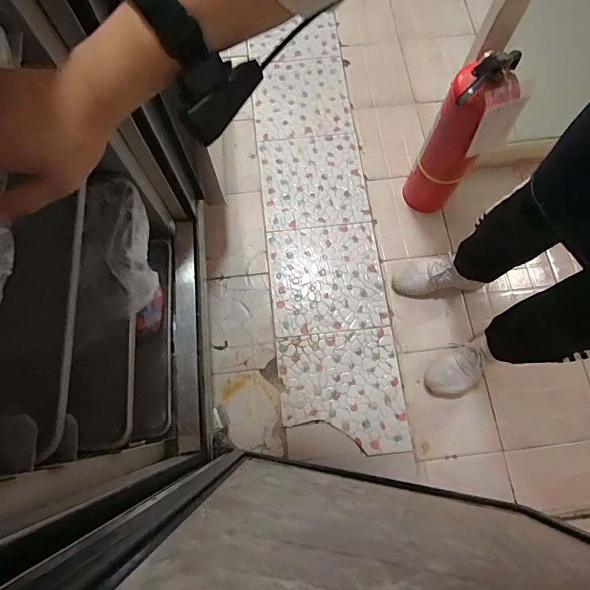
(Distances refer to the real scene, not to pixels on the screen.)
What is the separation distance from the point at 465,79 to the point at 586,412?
2.586 ft

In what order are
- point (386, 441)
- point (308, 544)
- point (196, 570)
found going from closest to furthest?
point (196, 570)
point (308, 544)
point (386, 441)

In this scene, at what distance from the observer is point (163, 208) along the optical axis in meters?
0.816

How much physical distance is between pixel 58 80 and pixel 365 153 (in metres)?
0.988

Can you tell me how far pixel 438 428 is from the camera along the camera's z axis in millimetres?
933

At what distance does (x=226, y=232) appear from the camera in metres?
1.076

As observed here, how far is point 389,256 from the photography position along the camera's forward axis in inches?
41.81

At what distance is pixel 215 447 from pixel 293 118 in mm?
932

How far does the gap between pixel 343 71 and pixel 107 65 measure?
1108mm

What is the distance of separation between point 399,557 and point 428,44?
139.8 centimetres

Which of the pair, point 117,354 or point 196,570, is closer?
point 196,570

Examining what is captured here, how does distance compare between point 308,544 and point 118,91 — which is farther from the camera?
point 308,544

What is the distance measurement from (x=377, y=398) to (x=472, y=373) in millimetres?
227

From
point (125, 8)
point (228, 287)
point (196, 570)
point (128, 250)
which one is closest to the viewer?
point (196, 570)

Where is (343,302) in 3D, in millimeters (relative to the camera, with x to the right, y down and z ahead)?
(126, 19, 1021)

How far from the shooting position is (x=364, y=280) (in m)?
1.035

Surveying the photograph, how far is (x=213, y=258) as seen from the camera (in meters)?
1.052

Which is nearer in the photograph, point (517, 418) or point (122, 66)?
point (122, 66)

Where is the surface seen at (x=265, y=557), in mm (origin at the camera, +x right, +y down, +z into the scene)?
(-20, 176, 261)

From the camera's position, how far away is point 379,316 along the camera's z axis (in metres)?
1.003

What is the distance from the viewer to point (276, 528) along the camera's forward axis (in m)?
0.333

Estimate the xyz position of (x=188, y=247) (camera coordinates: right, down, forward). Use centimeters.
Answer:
(-23.6, -10.6, 86.8)

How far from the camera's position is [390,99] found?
1232 millimetres
